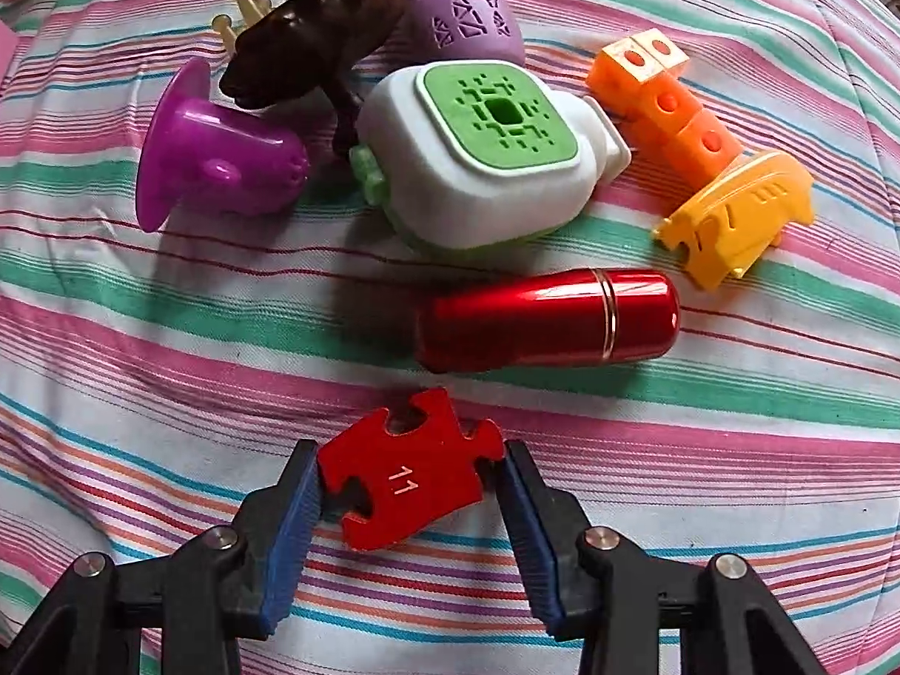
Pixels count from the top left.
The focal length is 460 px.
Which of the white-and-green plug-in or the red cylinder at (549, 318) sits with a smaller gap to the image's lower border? the red cylinder
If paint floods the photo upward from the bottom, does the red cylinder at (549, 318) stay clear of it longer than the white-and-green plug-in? no
